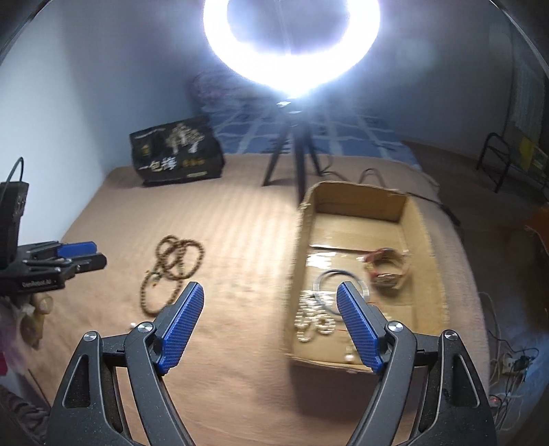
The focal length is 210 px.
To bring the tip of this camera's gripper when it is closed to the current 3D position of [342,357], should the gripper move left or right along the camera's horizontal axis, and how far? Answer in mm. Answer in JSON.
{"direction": "right", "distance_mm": 78}

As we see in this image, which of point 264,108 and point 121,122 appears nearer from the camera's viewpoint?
point 121,122

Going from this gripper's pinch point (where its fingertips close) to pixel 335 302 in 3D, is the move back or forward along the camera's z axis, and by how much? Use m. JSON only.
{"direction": "forward", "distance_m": 0.112}

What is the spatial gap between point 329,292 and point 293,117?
27.0 cm

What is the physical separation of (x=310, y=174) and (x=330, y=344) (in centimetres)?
36.0

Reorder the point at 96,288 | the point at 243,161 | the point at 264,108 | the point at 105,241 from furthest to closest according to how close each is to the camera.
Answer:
1. the point at 264,108
2. the point at 243,161
3. the point at 105,241
4. the point at 96,288

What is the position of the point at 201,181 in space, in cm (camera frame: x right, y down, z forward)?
(-16.6, -11.3, 48.2)

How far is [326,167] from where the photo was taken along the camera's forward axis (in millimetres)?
469

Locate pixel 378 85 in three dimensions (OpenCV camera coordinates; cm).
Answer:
(76.2, -100.7, 109.5)

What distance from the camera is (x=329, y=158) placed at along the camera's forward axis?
49.8 centimetres

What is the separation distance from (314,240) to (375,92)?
1456 millimetres

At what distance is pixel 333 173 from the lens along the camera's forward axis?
44.9 cm

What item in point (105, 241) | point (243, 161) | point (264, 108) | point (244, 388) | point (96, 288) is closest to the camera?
point (244, 388)

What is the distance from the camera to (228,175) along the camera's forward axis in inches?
19.03

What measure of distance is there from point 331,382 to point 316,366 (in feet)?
0.198

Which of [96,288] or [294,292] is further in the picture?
[96,288]

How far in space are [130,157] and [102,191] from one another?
0.209 metres

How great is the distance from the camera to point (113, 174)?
569 mm

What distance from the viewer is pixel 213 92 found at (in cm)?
91.2

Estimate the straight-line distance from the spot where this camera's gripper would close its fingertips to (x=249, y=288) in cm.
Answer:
15.4

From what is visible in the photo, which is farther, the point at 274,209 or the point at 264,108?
the point at 264,108

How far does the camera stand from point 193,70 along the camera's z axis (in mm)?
852

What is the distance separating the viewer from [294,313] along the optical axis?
0.218m

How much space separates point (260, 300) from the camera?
10.27 inches

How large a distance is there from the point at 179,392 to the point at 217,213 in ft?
1.012

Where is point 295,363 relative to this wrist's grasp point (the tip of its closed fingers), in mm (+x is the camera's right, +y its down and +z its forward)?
(27, 114, 70)

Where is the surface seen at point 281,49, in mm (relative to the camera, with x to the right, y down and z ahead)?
(16, -264, 229)
